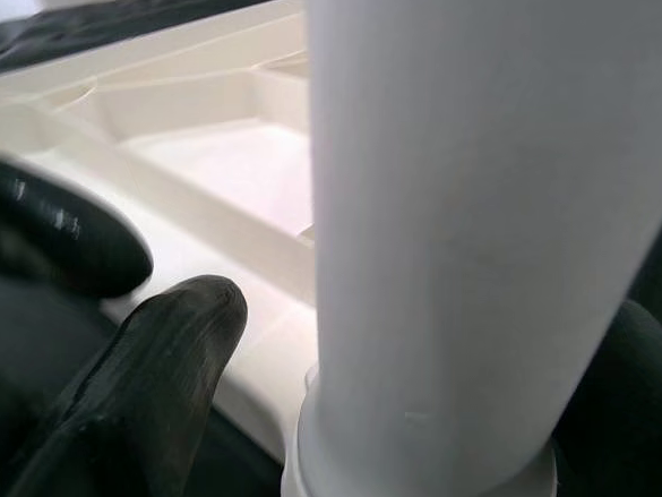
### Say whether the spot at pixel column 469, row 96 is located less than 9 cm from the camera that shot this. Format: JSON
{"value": true}

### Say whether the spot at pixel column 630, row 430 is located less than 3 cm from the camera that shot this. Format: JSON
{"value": false}

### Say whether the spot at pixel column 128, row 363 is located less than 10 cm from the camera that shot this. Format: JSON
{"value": true}

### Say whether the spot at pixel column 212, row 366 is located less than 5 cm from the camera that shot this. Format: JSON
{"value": false}

